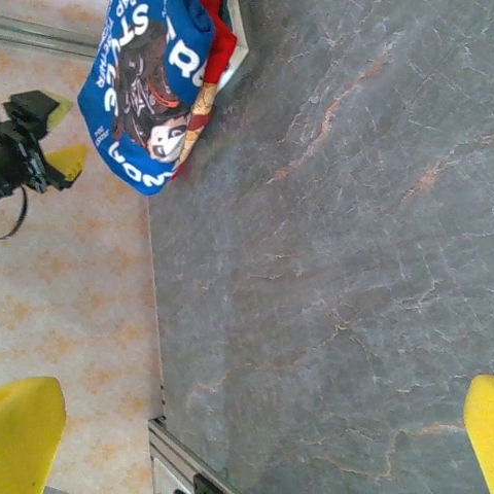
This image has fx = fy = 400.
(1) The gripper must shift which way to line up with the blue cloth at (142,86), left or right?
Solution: Easy: left.
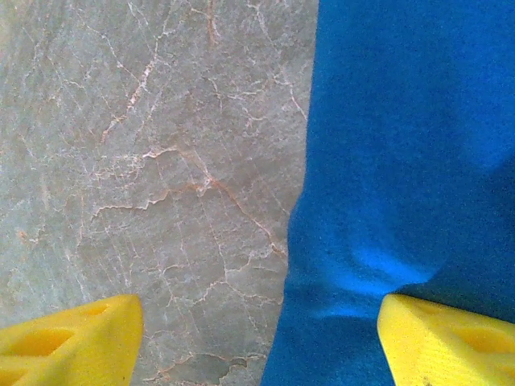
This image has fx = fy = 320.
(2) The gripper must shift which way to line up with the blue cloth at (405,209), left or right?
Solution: Easy: right.
